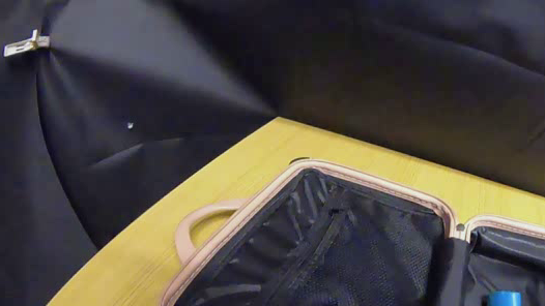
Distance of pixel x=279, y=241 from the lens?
36.2 centimeters
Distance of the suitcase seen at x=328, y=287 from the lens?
29.7 centimeters
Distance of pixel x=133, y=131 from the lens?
69.7 centimeters
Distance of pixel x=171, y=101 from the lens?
68.6 centimeters
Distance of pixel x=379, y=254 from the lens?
33.2 centimeters
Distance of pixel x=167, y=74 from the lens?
65.3 centimeters
